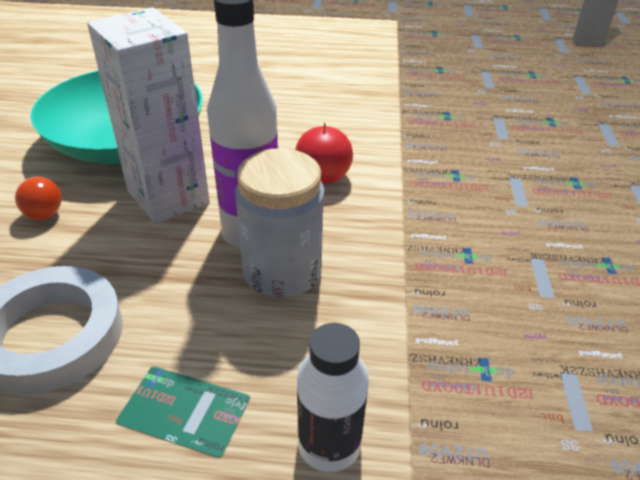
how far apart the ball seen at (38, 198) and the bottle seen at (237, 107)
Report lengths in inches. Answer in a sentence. Measured point to point, the ball seen at (38, 198) and the bottle seen at (237, 107) are 9.4 inches apart.
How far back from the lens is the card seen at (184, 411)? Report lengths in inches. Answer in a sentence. The distance from the camera to the card seen at (184, 411) comes out to 17.5 inches.
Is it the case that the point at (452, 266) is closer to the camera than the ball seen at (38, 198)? No
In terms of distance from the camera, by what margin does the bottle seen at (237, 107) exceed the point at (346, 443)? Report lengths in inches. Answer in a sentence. The extra depth of the bottle seen at (237, 107) over the point at (346, 443) is 3.6 inches.
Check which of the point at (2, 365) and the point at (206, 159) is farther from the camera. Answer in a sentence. Comparing the point at (2, 365) with the point at (206, 159), the object at greater depth is the point at (206, 159).
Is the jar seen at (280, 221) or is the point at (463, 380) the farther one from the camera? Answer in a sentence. Between the jar seen at (280, 221) and the point at (463, 380), the object deeper in the scene is the point at (463, 380).
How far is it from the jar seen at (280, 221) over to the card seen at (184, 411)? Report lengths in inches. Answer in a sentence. The segment joining the jar seen at (280, 221) and the card seen at (184, 411) has a length of 6.3 inches.
